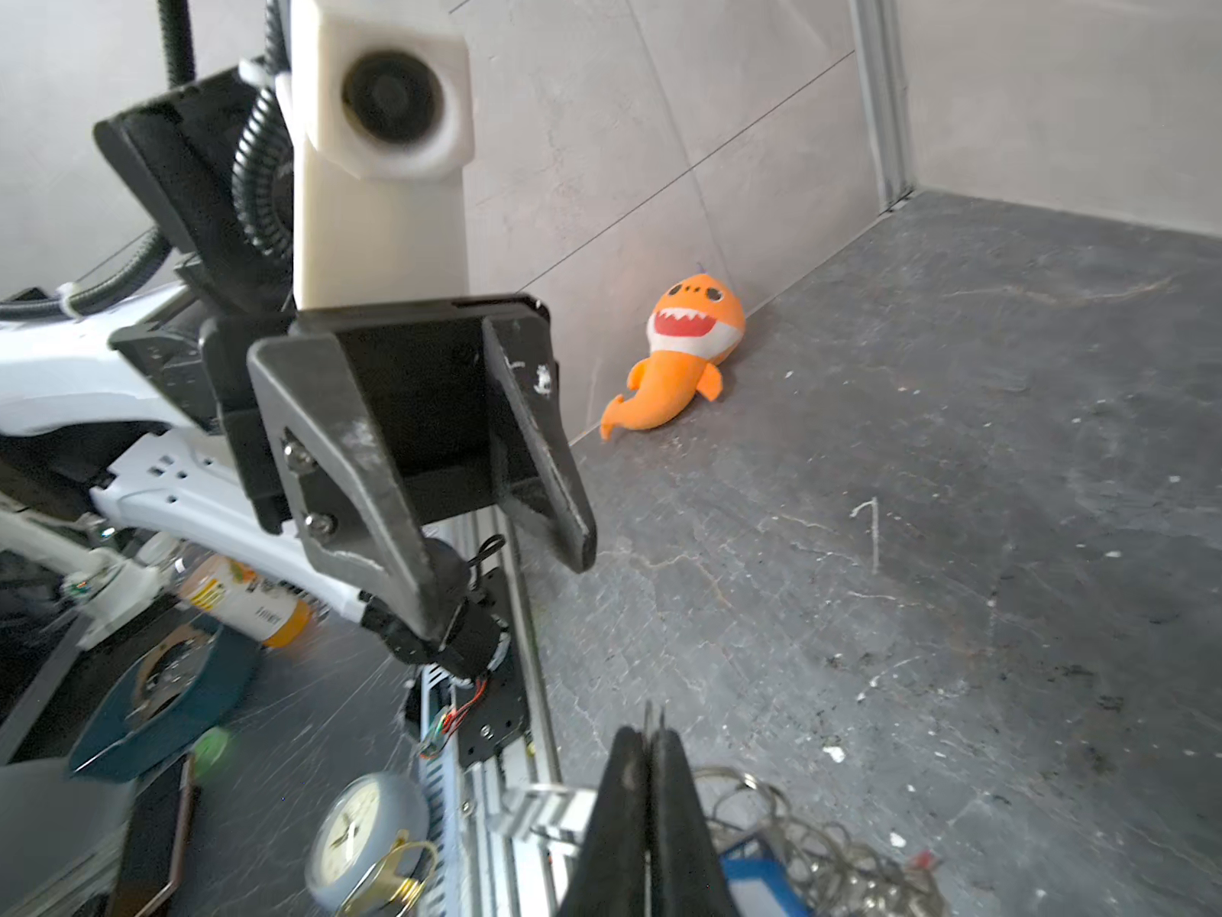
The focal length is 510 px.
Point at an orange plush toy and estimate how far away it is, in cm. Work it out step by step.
Position in the image: (696, 322)
Opposite edges: (650, 428), (719, 283)
Span in pixels = sqrt((719 - 650)**2 + (428 - 283)**2) = 161 px
Actual span ~ 18.7 cm
Depth = focal length * actual span / span in pixels = 510 * 18.7 / 161 = 59.2 cm
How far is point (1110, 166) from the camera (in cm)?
51.9
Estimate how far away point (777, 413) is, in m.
0.56
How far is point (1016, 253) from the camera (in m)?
0.55
